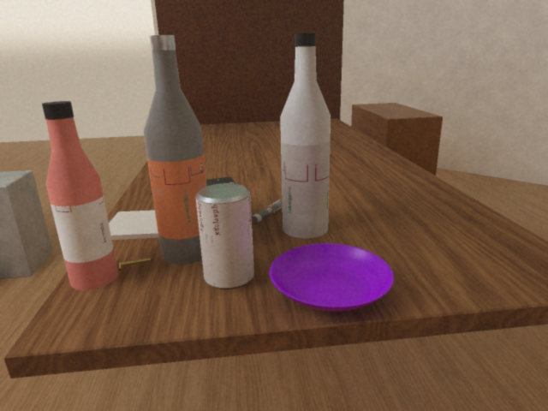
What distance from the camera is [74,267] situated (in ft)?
1.643

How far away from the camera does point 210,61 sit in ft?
5.233

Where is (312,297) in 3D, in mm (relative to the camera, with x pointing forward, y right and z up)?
(476, 45, -110)

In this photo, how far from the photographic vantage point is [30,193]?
1.834m

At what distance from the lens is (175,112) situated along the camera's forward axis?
504 millimetres

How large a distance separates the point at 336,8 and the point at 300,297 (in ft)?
4.704

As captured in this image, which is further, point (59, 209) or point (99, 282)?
point (99, 282)

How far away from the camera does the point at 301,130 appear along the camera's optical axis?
22.63 inches

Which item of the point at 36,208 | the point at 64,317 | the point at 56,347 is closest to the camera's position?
the point at 56,347

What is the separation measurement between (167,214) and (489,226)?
514mm

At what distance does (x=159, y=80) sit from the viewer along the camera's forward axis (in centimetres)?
49.9

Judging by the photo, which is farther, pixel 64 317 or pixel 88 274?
pixel 88 274

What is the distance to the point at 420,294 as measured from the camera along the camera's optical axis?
0.482m

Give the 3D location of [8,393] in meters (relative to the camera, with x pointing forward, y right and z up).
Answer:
(1.174, -0.779, -0.553)

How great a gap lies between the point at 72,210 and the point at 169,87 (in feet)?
0.624

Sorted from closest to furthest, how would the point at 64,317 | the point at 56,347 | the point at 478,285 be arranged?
the point at 56,347
the point at 64,317
the point at 478,285

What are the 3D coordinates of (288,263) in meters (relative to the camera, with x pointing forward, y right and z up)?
(0.526, 0.020, -0.076)

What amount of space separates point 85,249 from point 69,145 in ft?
0.417

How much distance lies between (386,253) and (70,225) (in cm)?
42.3

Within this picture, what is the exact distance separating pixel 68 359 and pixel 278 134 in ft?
3.683

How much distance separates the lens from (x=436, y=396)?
1.124m

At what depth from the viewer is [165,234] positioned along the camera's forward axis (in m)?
0.555
